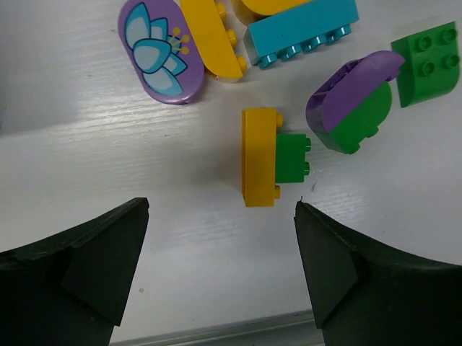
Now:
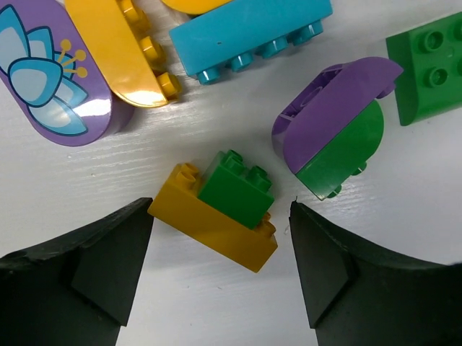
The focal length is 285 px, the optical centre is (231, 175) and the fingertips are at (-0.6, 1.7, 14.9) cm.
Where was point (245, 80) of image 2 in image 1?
[287, 69]
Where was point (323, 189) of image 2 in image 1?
[346, 146]
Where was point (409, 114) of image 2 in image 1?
[407, 98]
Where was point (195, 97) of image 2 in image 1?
[252, 79]
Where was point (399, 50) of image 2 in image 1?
[401, 49]
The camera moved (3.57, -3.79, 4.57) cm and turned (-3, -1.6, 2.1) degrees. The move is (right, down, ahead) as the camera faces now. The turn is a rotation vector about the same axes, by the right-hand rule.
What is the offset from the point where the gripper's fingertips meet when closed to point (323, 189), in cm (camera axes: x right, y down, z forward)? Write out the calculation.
Same point in image 1: (346, 146)
Lens distortion: small
With the camera's turn undone = (346, 146) rotated by (3, 1.6, -2.1) degrees = (355, 126)
Disparity in y = 126 - 189 = -63 px
Pixels from centre = 126 - 175 = -49 px
Depth = (focal length × move down - pixels from centre × move ahead) / disparity = (285 × (-3.79) - (-49) × 4.57) / (-63) = (-1080.15 - (-223.93)) / (-63) = -856.22 / (-63) = 13.6 cm
Right of the camera = (x - centre x) × depth / focal length = (323 - 231) × 13.6 / 285 = 4.4 cm
Down from the camera = (y - centre y) × depth / focal length = (189 - 175) × 13.6 / 285 = 0.7 cm
Offset = (right, down, depth) - fingertips = (4.4, 0.7, 13.6) - (-0.6, 1.7, 14.9) = (5.0, -1.0, -1.3) cm
Between the fingers? no
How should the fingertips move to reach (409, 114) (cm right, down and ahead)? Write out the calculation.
Same point in image 1: (407, 98)
Lens distortion: small
With the camera's turn undone = (407, 98) rotated by (3, 1.6, -2.1) degrees = (418, 73)
Disparity in y = 73 - 114 = -41 px
Pixels from centre = 73 - 175 = -102 px
Depth = (focal length × move down - pixels from centre × move ahead) / disparity = (285 × (-3.79) - (-102) × 4.57) / (-41) = (-1080.15 - (-466.14)) / (-41) = -614.01 / (-41) = 15.0 cm
Right of the camera ≈ 9.5 cm
Down from the camera ≈ -3.3 cm
Offset = (right, down, depth) - fingertips = (9.5, -3.3, 15.0) - (-0.6, 1.7, 14.9) = (10.1, -5.0, 0.1) cm
Between the fingers? no
